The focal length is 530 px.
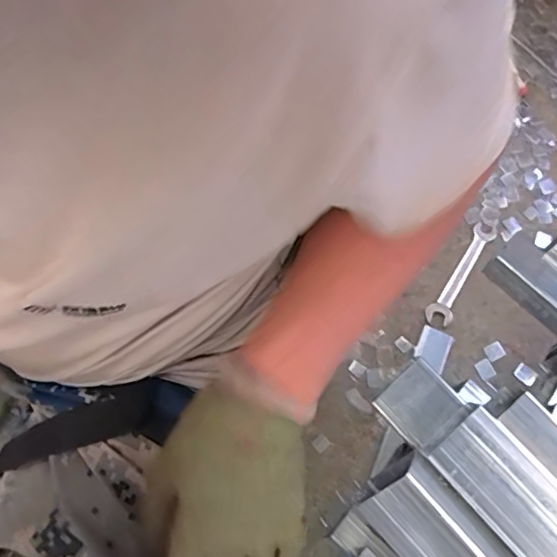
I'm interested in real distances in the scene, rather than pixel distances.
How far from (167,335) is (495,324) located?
2.267 ft

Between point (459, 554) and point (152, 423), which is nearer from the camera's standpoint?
point (459, 554)

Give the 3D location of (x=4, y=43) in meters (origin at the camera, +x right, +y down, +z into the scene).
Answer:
(-0.076, -0.065, 0.147)

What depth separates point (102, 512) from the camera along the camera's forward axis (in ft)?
1.292

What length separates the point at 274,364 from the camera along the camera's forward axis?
342 millimetres

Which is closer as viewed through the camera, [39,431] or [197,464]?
[197,464]

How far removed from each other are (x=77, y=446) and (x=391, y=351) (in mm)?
576

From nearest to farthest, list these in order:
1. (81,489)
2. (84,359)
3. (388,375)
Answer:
(84,359) < (81,489) < (388,375)

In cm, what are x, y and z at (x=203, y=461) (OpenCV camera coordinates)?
(-4.5, 11.0, 31.8)

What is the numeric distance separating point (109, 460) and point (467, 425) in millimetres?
262

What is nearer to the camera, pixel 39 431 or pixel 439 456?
pixel 439 456

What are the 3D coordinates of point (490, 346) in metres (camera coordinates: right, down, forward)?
(0.353, 0.114, 0.886)

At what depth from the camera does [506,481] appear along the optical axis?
33.5cm

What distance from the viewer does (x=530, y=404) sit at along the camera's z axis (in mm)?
348

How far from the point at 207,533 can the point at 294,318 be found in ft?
0.446

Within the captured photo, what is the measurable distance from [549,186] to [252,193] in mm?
931

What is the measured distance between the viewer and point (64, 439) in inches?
16.61

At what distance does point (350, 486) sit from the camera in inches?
31.97

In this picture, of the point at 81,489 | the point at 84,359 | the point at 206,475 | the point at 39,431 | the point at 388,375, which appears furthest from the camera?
the point at 388,375

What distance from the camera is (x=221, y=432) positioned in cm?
32.9

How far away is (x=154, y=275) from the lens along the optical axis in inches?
9.49

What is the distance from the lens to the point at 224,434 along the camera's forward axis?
32.8 centimetres

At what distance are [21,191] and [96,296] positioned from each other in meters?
0.063
